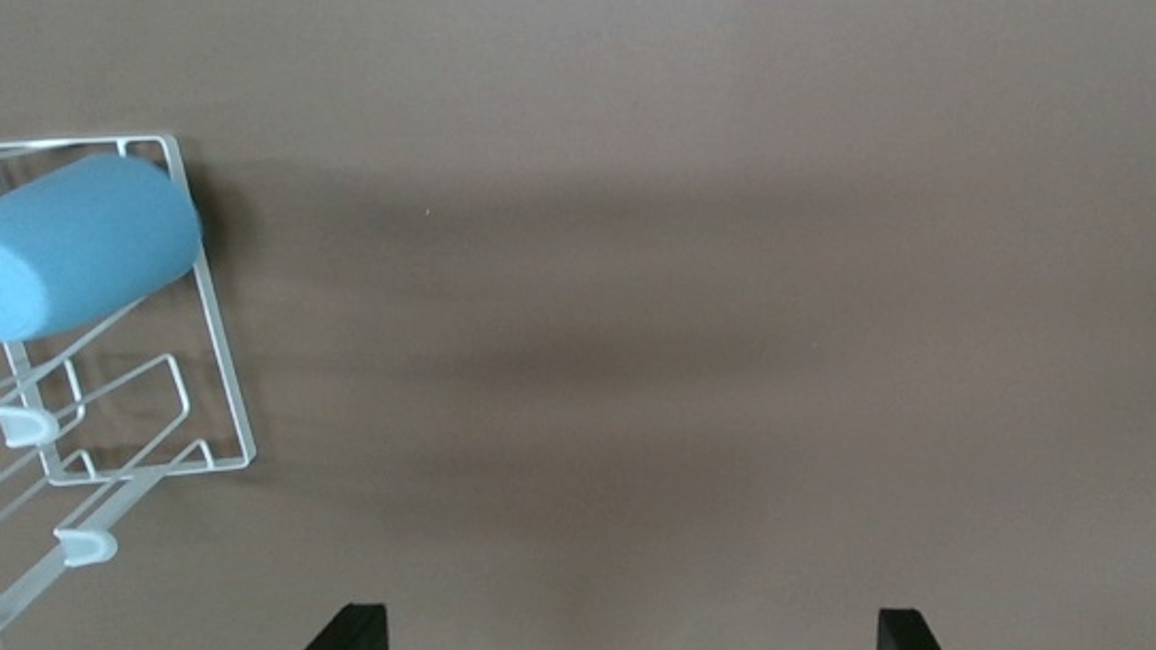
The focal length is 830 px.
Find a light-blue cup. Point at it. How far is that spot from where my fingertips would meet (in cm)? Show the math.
Where the fingertips would meet: at (637, 622), depth: about 16.4 cm
Light-blue cup: at (101, 231), depth: about 42.8 cm
Ahead = object depth - fingertip depth = 42.8 - 16.4 = 26.4 cm
Right of the fingertips: about -29.7 cm
Down from the fingertips: about -10.3 cm
Total distance = sqrt(ahead^2 + right^2 + down^2) = sqrt(26.4^2 + (-29.7)^2 + (-10.3)^2) = 41.1 cm
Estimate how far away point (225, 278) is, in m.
0.538
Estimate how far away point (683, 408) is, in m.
0.595
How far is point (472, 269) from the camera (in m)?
0.549
